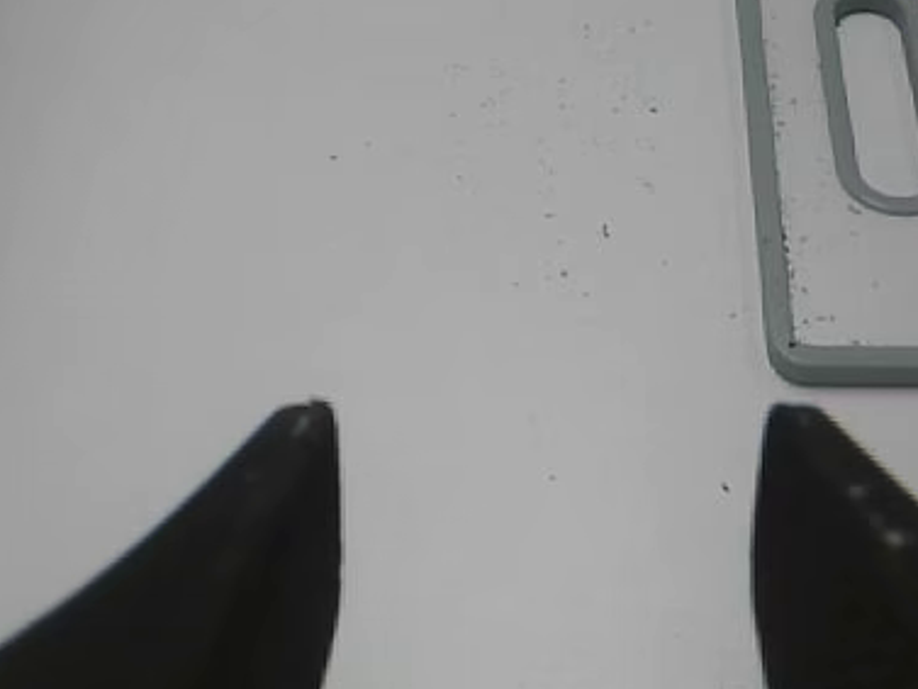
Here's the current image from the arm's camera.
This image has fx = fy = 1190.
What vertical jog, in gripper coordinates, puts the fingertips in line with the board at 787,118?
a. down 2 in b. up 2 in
a. down 2 in
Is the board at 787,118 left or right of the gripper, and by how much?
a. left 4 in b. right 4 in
b. right 4 in
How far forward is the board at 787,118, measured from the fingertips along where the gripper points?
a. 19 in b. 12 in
b. 12 in
